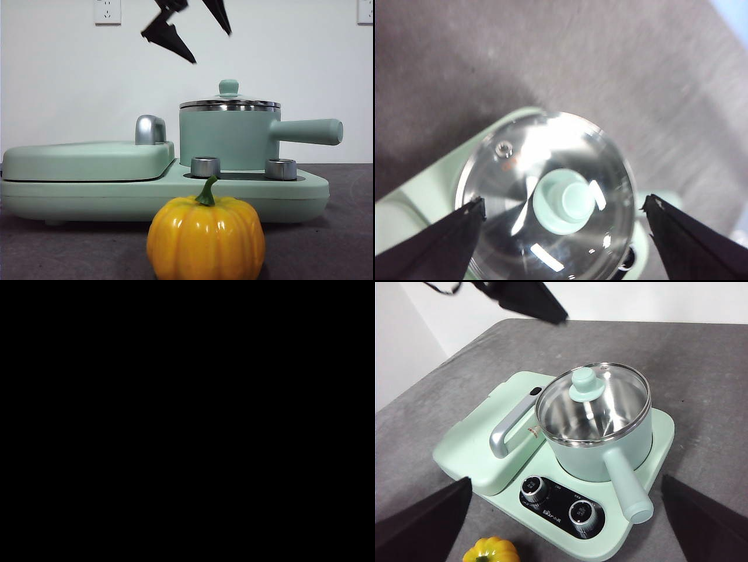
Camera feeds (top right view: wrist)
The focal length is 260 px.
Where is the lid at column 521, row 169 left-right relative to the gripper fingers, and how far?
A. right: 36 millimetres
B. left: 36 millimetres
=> B.
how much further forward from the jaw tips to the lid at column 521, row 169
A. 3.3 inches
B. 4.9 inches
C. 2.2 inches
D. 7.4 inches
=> A.
